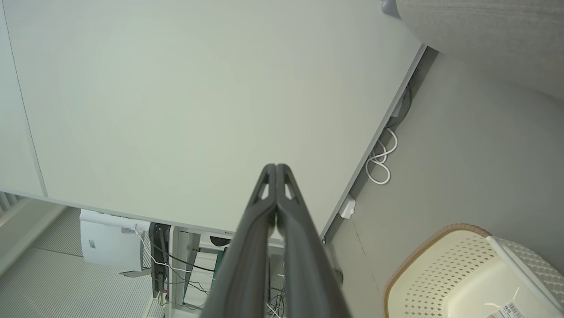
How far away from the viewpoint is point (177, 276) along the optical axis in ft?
4.051

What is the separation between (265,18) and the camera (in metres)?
0.581

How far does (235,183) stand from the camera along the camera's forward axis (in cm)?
85.3

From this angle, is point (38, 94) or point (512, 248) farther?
point (38, 94)

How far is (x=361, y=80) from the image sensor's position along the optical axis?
0.683m

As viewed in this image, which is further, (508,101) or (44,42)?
(44,42)

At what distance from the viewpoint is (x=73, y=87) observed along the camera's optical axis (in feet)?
2.074

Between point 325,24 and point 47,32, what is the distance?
759 millimetres

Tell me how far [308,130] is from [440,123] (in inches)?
15.10

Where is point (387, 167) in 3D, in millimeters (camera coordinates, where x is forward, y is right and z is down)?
(797, 379, 31)

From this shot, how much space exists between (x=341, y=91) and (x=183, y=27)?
0.485m

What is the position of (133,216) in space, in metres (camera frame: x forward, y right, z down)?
(0.926, -0.638, 0.246)

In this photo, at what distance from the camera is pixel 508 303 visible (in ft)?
1.204

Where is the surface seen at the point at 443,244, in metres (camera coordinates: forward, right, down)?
(0.393, 0.292, 0.154)

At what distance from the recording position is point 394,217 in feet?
2.347

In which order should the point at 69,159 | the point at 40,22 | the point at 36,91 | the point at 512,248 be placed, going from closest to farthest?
1. the point at 512,248
2. the point at 40,22
3. the point at 36,91
4. the point at 69,159

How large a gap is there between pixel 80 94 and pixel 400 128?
104.4 centimetres

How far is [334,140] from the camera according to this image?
785 millimetres

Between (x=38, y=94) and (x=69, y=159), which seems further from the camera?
(x=69, y=159)

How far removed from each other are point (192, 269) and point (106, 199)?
721 mm

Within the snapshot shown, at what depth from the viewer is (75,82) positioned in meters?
0.625

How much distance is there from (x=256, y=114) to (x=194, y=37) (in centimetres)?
27.5

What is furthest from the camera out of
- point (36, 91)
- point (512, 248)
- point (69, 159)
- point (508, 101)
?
point (69, 159)
